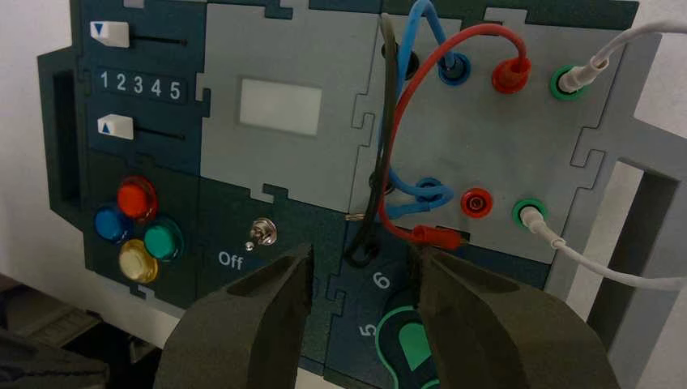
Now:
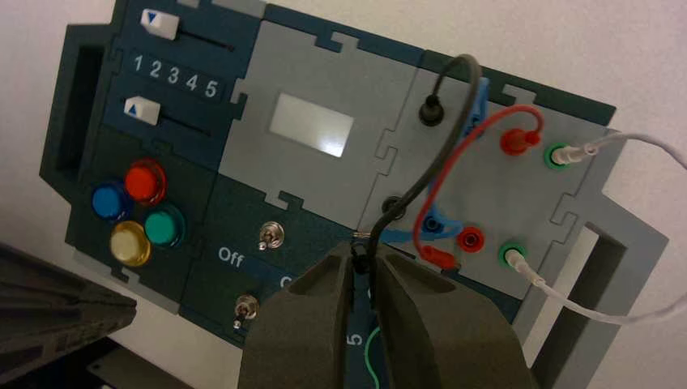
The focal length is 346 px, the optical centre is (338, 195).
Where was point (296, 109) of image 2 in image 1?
[261, 93]
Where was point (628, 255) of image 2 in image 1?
[680, 191]
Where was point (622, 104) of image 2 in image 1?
[662, 0]
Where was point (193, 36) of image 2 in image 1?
[146, 38]
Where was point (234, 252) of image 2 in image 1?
[233, 255]
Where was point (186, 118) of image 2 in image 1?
[159, 126]
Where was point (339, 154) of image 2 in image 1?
[313, 132]
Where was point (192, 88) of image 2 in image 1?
[158, 94]
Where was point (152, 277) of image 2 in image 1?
[165, 290]
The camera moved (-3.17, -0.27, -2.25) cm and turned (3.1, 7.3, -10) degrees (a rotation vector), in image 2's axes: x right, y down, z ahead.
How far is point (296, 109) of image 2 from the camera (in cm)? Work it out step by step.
Match in image 1: (261, 93)
Lens distortion: small
Without the rotation = (261, 93) rotated by (-3.1, -7.3, 10) degrees = (233, 94)
Shift in x = 233 - 296 = -63 px
Pixels from centre = 233 - 338 = -105 px
Depth = (focal length * move right - pixels from centre * move ahead) / shift = (346 * (-3.17) - (-105) * (-2.25)) / (-63) = (-1096.82 - 236.25) / (-63) = -1333.07 / (-63) = 21.2 cm
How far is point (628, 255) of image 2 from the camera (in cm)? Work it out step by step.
Match in image 1: (680, 191)
Lens distortion: small
Without the rotation = (680, 191) rotated by (-3.1, -7.3, 10) degrees = (598, 259)
Shift in x = 598 - 628 = -30 px
Pixels from centre = 598 - 338 = 260 px
Depth = (focal length * move right - pixels from centre * move ahead) / shift = (346 * (-3.17) - 260 * (-2.25)) / (-30) = (-1096.82 - (-585)) / (-30) = -511.82 / (-30) = 17.1 cm
